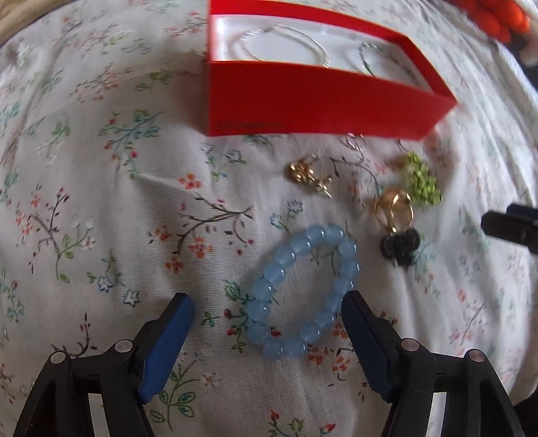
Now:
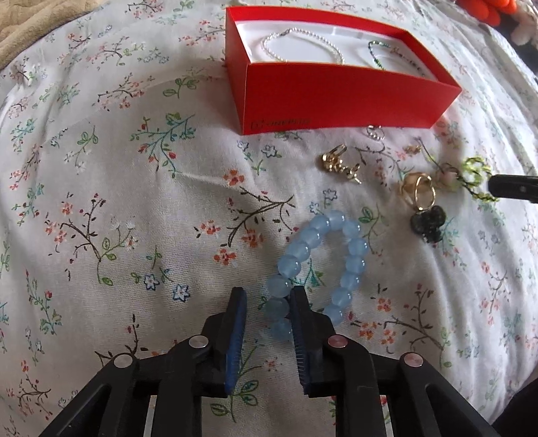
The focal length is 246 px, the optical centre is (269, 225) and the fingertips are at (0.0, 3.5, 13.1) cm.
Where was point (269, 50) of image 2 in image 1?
[247, 47]
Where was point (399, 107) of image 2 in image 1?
[386, 117]
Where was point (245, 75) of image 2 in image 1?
[211, 74]
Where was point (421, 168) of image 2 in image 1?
[402, 184]
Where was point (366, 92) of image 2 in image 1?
[350, 98]
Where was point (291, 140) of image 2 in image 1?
[259, 145]
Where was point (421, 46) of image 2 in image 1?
[420, 54]
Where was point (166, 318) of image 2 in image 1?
[116, 321]
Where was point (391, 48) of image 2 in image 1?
[386, 52]
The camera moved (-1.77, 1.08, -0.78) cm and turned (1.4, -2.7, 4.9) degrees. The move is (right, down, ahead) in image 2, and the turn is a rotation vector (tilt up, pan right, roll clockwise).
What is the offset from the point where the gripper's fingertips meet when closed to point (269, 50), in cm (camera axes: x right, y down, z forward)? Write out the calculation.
Match in image 1: (247, 47)
Lens distortion: too large to triangulate
Estimated depth ≈ 13.4 cm
Right of the camera ≈ 0.0 cm
Down from the camera ≈ -11.7 cm
Offset = (right, down, depth) - fingertips = (0.0, -11.7, 13.4) - (0.0, 3.5, 13.1) = (0.0, -15.2, 0.3) cm
Between the fingers? no
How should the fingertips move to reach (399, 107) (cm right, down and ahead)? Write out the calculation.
Match in image 1: (386, 117)
Lens distortion: too large to triangulate
Estimated depth ≈ 15.2 cm
Right of the camera ≈ 9.9 cm
Down from the camera ≈ -9.0 cm
Offset = (right, down, depth) - fingertips = (9.9, -9.0, 15.2) - (0.0, 3.5, 13.1) = (9.9, -12.5, 2.1) cm
Between the fingers? no
